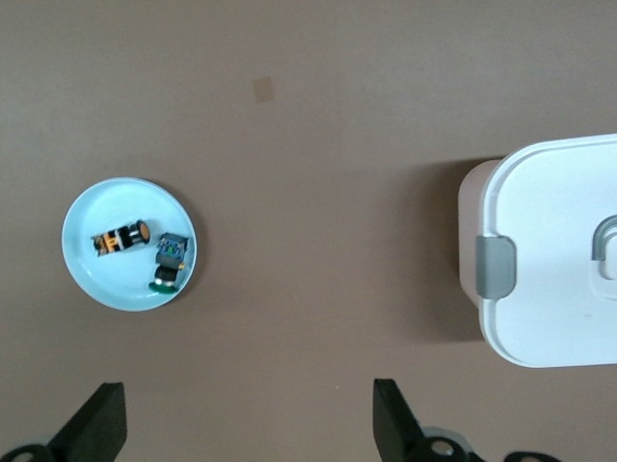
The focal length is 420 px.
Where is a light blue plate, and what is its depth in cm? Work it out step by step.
Location: (115, 278)
Edge pixels: (62, 244), (196, 244)
Apparent size = 196 - 62 = 134 px
Physical size ≈ 18.5 cm
Depth = focal length × physical size / apparent size = 420 × 18.5 / 134 = 58.0 cm
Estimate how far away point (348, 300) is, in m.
0.591
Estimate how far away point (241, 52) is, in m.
0.531
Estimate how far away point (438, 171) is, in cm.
55.2
